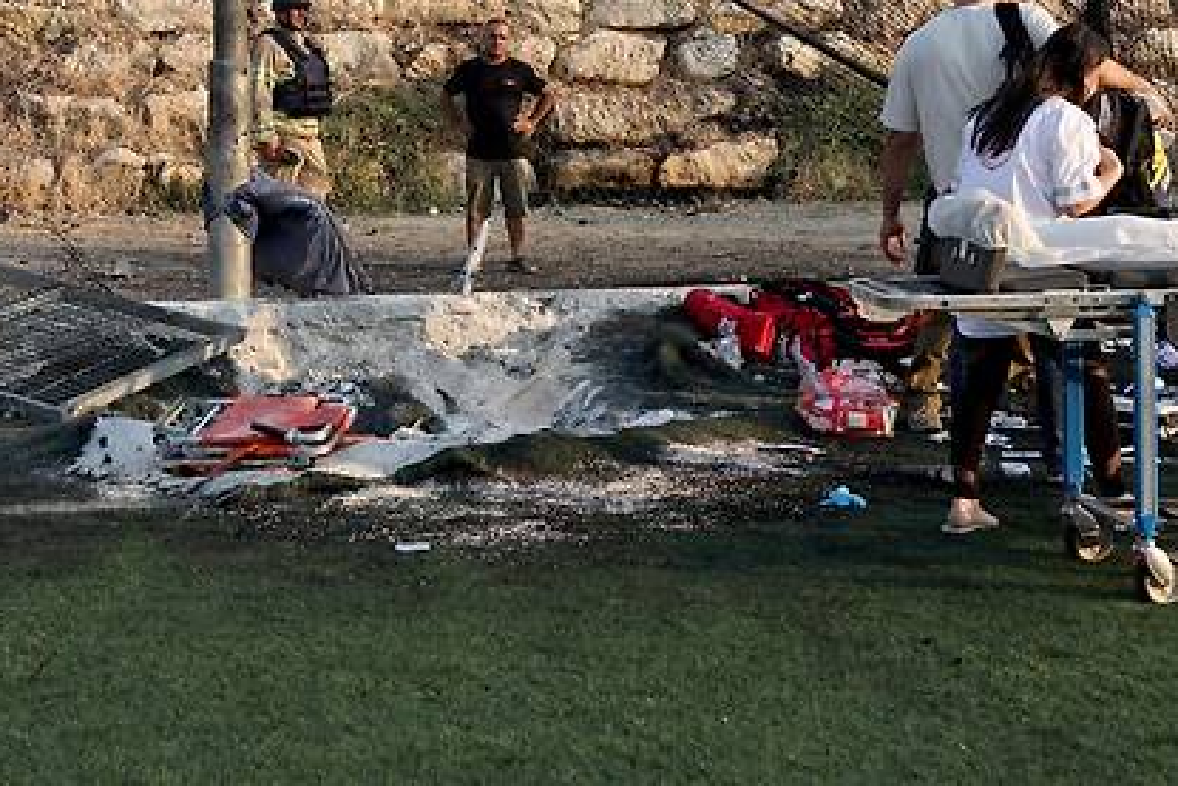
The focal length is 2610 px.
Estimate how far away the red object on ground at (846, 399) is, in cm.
909.4
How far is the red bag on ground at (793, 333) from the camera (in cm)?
1012.5
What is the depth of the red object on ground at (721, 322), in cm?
1022.7
